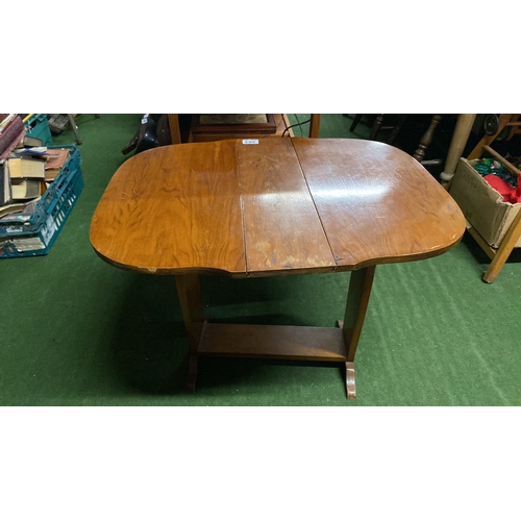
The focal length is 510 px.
Depth check: which is nearer the camera, the wooden table top or the table leg at (355, 320)? wooden table top
Estimate the distance between the camera and the table pedestal base. [m] Roughly is fine. Digits only. 1.6
What's the range from the camera to the lower shelf of table? [m] Roughly is fine. Digits only. 1.6
